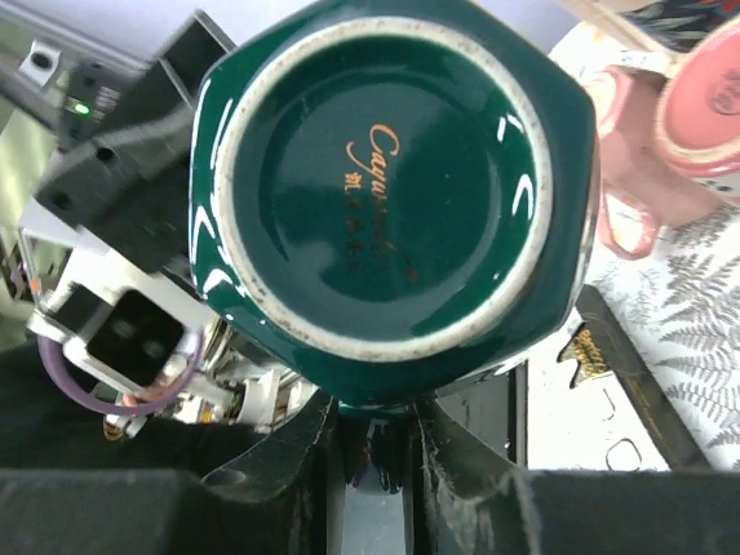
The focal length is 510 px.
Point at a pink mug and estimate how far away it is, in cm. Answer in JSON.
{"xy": [638, 180], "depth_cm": 31.3}
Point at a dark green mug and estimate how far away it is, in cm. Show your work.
Position in the image: (394, 194)
Endpoints: (191, 202), (598, 202)
Span in pixels = 598 - 191 = 407 px
Real span: about 7.3 cm
Distance = focal length * real span / span in pixels = 510 * 7.3 / 407 = 9.1 cm
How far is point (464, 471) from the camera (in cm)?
7.4
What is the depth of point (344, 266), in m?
0.093
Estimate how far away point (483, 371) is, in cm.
9.5
